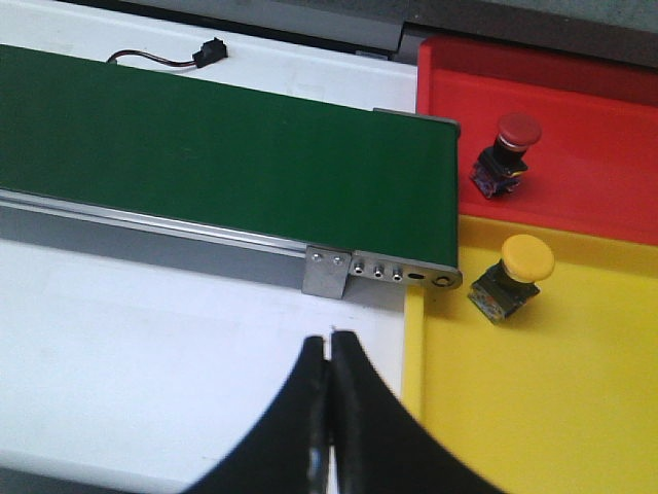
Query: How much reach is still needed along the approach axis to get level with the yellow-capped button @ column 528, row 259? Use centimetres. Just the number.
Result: 23.5
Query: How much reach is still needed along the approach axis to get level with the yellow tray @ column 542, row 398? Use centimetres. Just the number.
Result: 21.8
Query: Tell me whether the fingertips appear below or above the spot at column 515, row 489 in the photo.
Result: above
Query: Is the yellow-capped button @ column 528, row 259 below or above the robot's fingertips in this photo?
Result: above
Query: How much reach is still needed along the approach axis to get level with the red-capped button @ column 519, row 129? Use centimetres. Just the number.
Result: 34.3
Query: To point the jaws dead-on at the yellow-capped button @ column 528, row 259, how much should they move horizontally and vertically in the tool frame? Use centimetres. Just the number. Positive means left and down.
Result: -13.9, 7.2
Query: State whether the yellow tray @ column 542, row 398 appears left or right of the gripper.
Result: right
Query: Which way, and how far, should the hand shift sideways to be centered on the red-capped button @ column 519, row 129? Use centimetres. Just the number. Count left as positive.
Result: -16.0
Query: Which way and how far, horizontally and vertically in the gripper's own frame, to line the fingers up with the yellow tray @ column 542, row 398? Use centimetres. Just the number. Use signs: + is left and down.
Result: -15.7, 17.7
